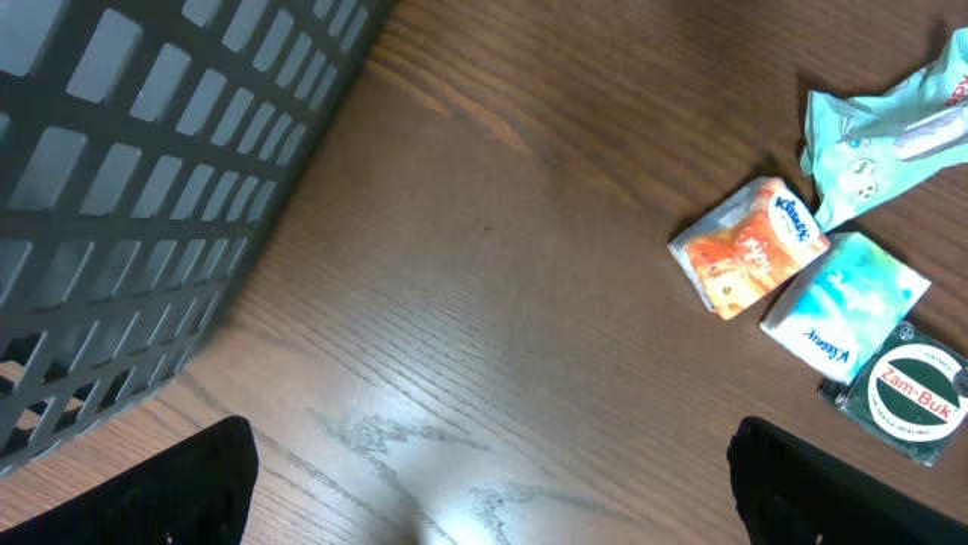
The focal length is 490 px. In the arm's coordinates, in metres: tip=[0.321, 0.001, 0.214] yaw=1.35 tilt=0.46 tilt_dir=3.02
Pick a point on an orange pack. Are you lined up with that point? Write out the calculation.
Orange pack: pixel (753, 241)
Spot straight below the gripper: (501, 324)
Offset right in the picture: about 0.141 m
Offset up in the picture: about 0.052 m
Picture right, in the arm's axes = (cos(yaw), sin(yaw)) = (cos(1.35), sin(1.35)) = (0.219, 0.976)
Picture up, in the arm's axes = (-sin(yaw), cos(yaw)) = (-0.976, 0.219)
Move = offset right * picture right + offset up * picture up = 0.141 * (0.219, 0.976) + 0.052 * (-0.976, 0.219) = (-0.020, 0.149) m
New position = tip + move = (0.321, 0.001) + (-0.020, 0.149) = (0.301, 0.150) m
Distance to move = sqrt((-0.020)^2 + 0.149^2) = 0.150 m
Lined up (within 0.02 m)? 0.150 >= 0.02, so no
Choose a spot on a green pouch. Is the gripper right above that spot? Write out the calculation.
Green pouch: pixel (885, 138)
Spot straight below the gripper: (501, 324)
Offset right in the picture: about 0.207 m
Offset up in the picture: about 0.108 m
Picture right, in the arm's axes = (cos(yaw), sin(yaw)) = (cos(1.35), sin(1.35)) = (0.219, 0.976)
Picture up, in the arm's axes = (-sin(yaw), cos(yaw)) = (-0.976, 0.219)
Move = offset right * picture right + offset up * picture up = 0.207 * (0.219, 0.976) + 0.108 * (-0.976, 0.219) = (-0.060, 0.226) m
New position = tip + move = (0.321, 0.001) + (-0.060, 0.226) = (0.261, 0.227) m
Distance to move = sqrt((-0.060)^2 + 0.226^2) = 0.234 m
Lined up (within 0.02 m)? 0.234 >= 0.02, so no
